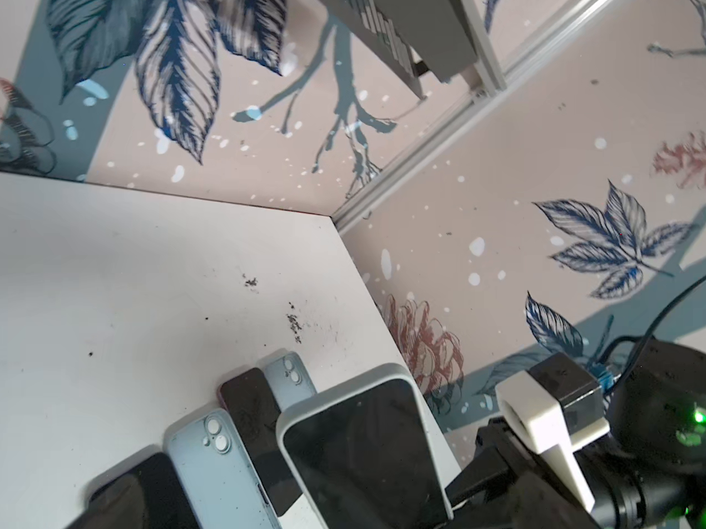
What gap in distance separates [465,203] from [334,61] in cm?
39.6

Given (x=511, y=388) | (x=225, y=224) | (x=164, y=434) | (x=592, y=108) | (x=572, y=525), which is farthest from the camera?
(x=592, y=108)

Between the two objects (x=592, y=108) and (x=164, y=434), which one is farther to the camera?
(x=592, y=108)

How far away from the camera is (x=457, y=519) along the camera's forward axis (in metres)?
0.237

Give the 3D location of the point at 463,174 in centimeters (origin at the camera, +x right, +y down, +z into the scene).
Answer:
(22.1, -17.0, 78.8)

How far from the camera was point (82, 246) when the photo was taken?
0.375 meters

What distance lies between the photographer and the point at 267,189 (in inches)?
26.76

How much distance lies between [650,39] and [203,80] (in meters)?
0.686

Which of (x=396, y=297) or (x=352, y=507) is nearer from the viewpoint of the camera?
(x=352, y=507)

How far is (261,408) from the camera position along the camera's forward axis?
1.424ft

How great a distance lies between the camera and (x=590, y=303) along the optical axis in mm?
677

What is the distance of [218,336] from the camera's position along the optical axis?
452mm

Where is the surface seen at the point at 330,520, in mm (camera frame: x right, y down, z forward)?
(-14, 135, 207)

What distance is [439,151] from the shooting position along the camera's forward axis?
2.667ft

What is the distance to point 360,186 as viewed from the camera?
2.835 feet

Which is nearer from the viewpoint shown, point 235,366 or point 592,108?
point 235,366

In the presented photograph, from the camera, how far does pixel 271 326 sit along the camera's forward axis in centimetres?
53.4

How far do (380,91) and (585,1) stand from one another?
373 mm

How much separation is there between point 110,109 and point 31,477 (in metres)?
0.331

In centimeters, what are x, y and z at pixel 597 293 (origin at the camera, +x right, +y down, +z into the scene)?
(41.3, 4.7, 67.2)

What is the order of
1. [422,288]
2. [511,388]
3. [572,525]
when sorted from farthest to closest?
[422,288] > [511,388] > [572,525]

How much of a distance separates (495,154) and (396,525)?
67.9cm

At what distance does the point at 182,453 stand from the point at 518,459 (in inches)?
11.46
